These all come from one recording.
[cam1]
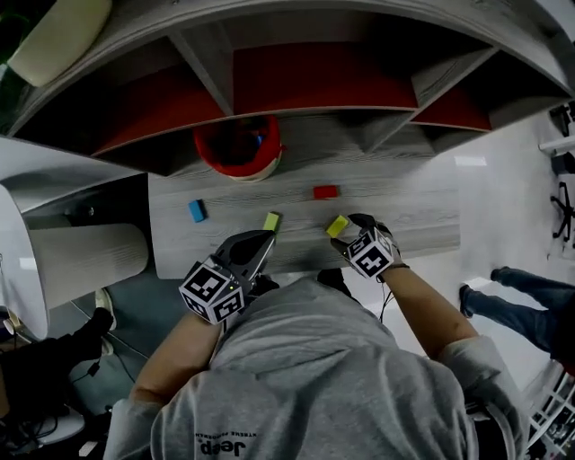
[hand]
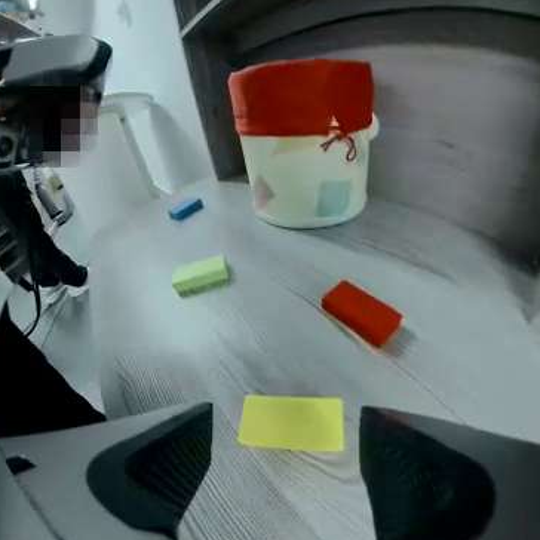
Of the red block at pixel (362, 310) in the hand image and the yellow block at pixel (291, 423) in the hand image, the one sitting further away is the red block.
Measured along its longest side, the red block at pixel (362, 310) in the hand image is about 2.4 inches.
